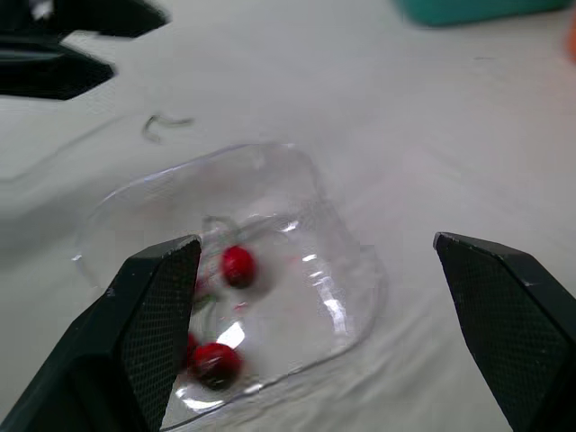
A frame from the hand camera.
Prompt: In this picture, how far from the camera is pixel (388,409)?
(1) 11.1 centimeters (2) 6.2 centimeters (3) 20.1 centimeters
Response: (3)

Prompt: Need the camera-distance difference: pixel (501,86) minus pixel (419,386).
(1) 14.8 centimeters (2) 56.8 centimeters (3) 111.5 centimeters (4) 29.0 centimeters
Response: (1)

Prompt: depth from camera for pixel (34,188)
(1) 33.2 centimeters (2) 113.4 centimeters (3) 61.4 centimeters
Response: (1)

Prompt: Pixel (463,267) is how far from the camera?
(1) 8.8 centimeters (2) 18.0 centimeters (3) 36.9 centimeters
Response: (1)

Prompt: Pixel (109,133) or pixel (510,373), farther from camera?
(1) pixel (109,133) (2) pixel (510,373)
Response: (1)

